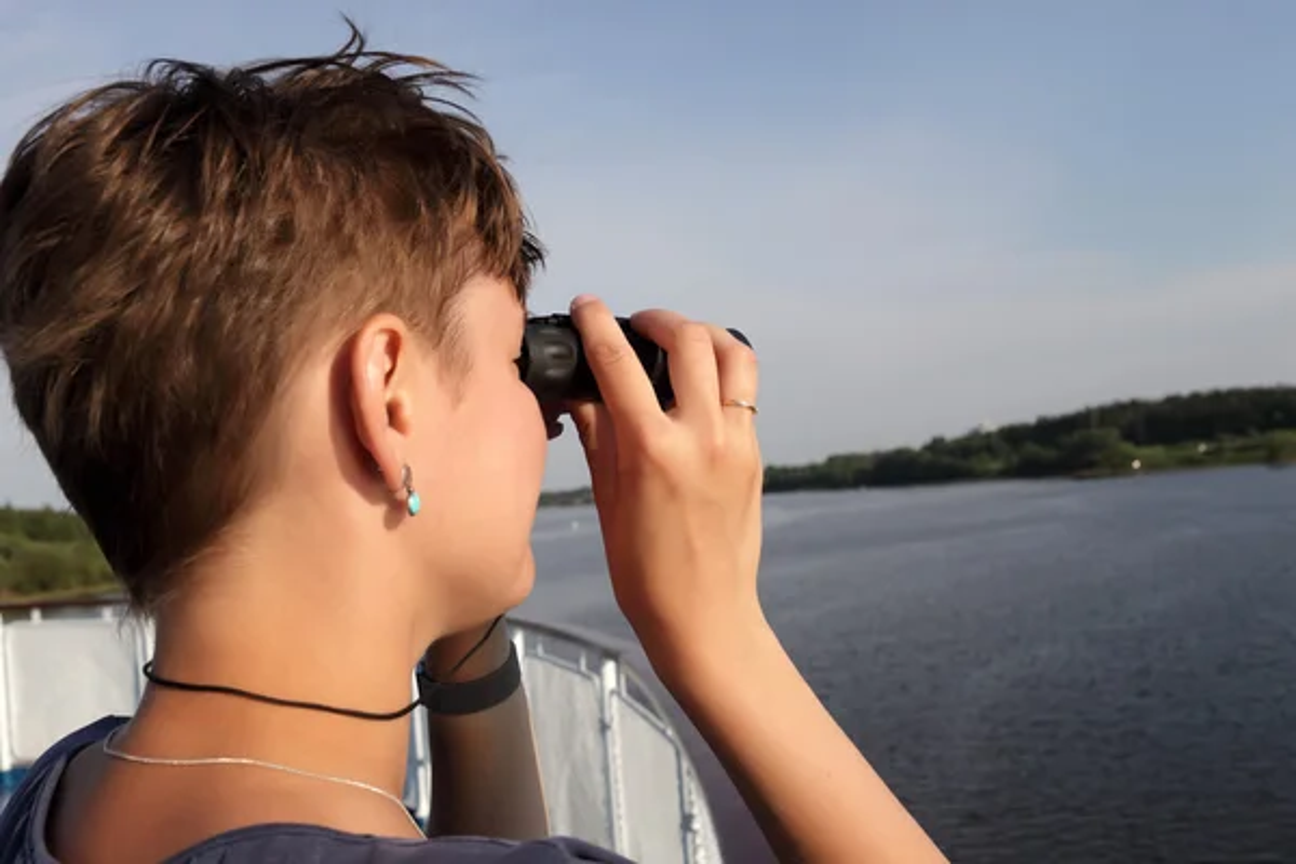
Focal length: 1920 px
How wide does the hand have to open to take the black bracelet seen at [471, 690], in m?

0.017 m

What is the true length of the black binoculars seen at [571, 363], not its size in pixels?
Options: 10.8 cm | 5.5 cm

10.8 cm

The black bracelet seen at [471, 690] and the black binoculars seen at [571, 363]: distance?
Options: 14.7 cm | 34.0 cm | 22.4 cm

22.4 cm

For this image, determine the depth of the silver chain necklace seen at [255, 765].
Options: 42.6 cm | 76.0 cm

76.0 cm

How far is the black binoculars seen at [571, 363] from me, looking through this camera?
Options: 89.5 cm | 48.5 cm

89.5 cm

